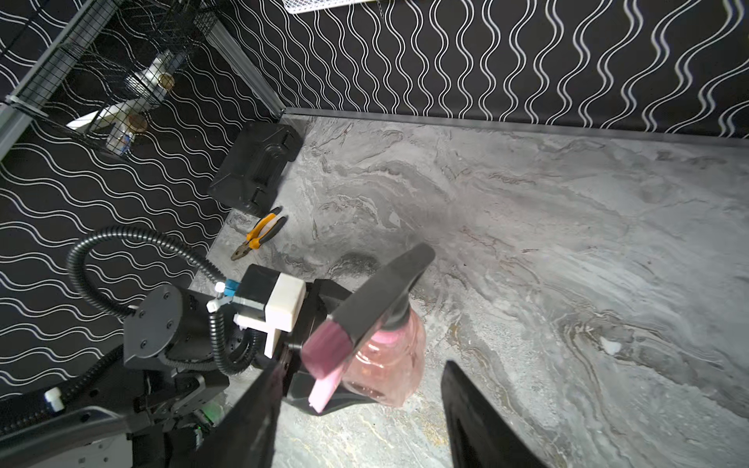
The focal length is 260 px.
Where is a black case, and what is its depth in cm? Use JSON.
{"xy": [266, 147], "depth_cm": 67.2}
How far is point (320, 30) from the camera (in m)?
0.554
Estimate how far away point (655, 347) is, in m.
0.329
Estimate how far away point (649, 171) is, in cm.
39.9
